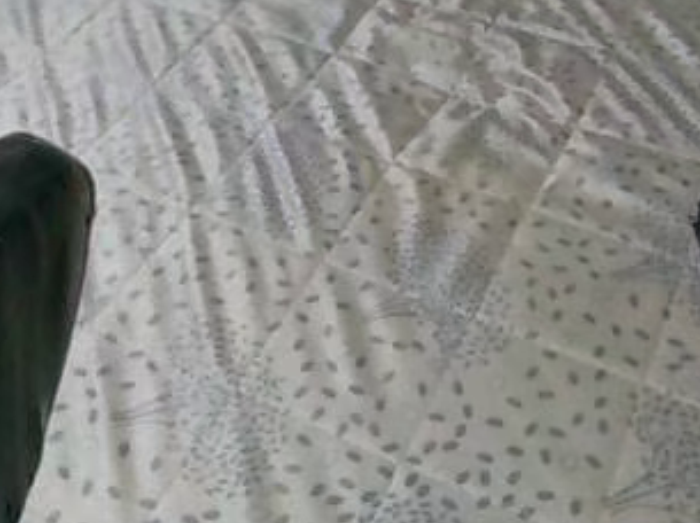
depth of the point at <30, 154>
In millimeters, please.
The point at <30, 154> appears at a camera distance of 87 mm.
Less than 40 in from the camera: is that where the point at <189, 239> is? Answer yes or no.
Yes.
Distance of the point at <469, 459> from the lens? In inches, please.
The z-distance from the camera to the point at <469, 459> is 18.9 in.
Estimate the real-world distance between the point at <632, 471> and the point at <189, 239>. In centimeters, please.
As the crow flies, the point at <632, 471> to the point at <189, 239> is 27.3 cm.
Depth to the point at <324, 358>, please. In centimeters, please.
The depth of the point at <324, 358> is 51.3 cm.
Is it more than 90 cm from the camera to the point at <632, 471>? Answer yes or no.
No.
